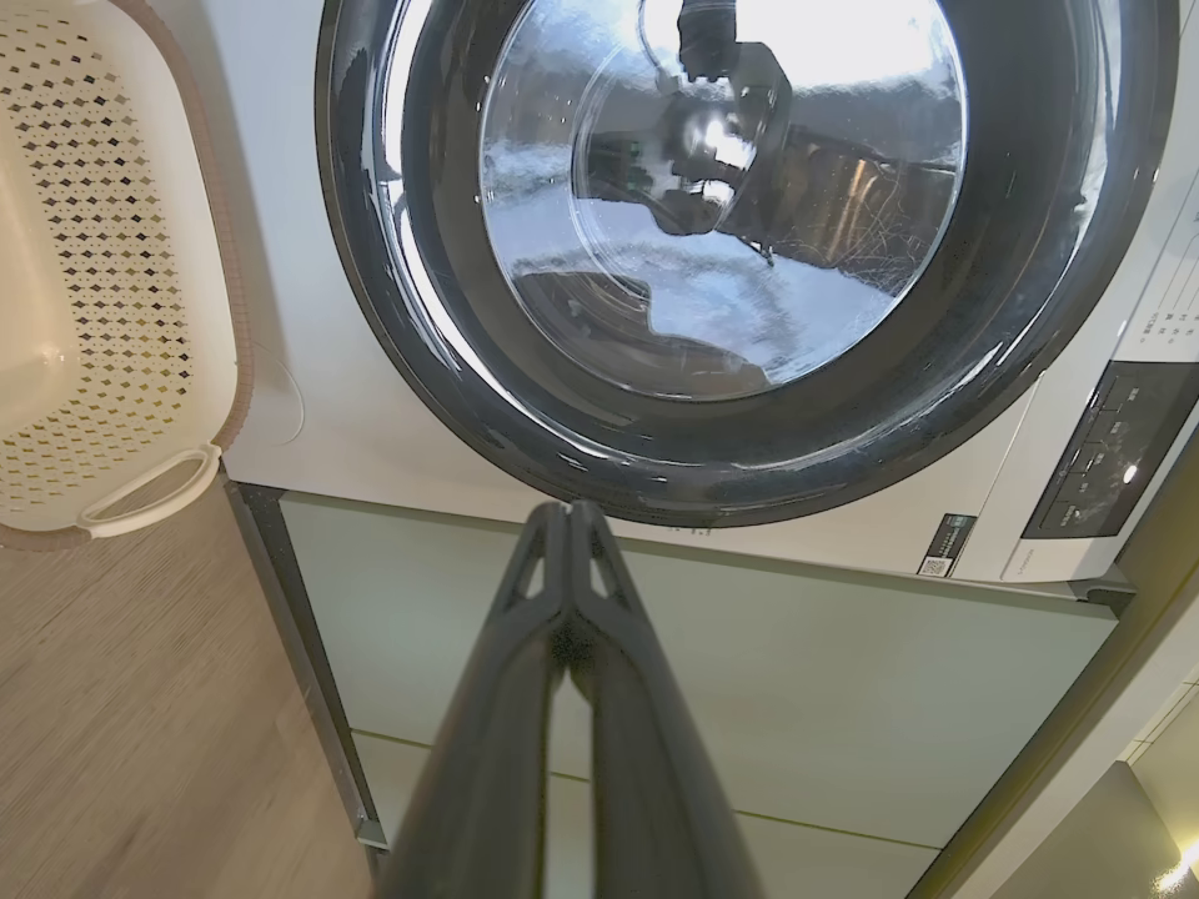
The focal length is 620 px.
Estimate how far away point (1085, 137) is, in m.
0.314
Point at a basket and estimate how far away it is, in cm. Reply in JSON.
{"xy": [83, 250], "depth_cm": 42.9}
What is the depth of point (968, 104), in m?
0.346
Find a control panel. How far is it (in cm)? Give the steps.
Location: (1115, 443)
Edges: (1064, 539), (1163, 364)
Apparent size = √((1163 − 1064)² + (539 − 364)²) = 201 px
Actual size ≈ 14.7 cm
Depth = focal length × actual size / apparent size = 620 × 14.7 / 201 = 45.3 cm
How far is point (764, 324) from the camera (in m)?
0.436
